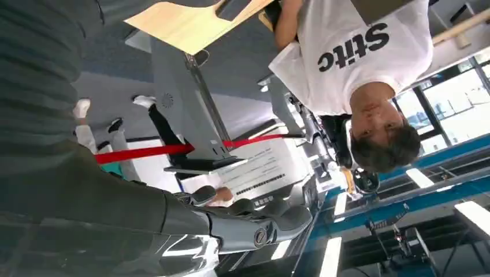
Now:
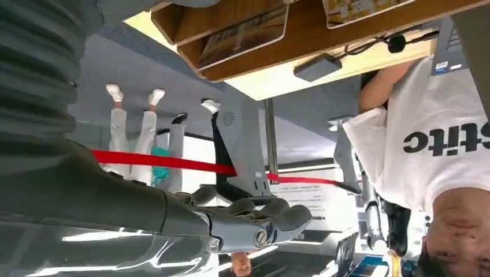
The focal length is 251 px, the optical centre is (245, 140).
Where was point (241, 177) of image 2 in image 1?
[198, 148]
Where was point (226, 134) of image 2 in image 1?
[171, 115]
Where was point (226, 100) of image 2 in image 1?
[159, 83]
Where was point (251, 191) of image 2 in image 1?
[212, 157]
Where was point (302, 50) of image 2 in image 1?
out of view
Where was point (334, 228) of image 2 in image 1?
[295, 179]
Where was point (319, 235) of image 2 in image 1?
[286, 190]
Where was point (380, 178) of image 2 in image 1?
[310, 98]
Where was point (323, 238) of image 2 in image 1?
[289, 192]
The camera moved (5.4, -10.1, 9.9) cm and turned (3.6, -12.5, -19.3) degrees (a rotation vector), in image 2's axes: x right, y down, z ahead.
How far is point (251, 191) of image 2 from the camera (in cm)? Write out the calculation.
Same point in image 1: (212, 157)
Lens distortion: small
Corrected for the turn = (212, 157) rotated by (-3.6, 12.5, 19.3) degrees = (260, 170)
Parallax in y = 170 − 191 = -21 px
Pixels from centre = 170 − 140 = 30 px
Depth = (focal length × move down − pixels from centre × move ahead) ÷ parallax = (251 × (-10.1) − 30 × 9.9) ÷ (-21) = (-2535.1 − 297) ÷ (-21) = -2832.1 ÷ (-21) = 134.9 cm
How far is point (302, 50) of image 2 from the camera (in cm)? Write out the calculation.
Same point in image 1: out of view, so can't triangulate
Estimated depth ≈ 16.2 cm
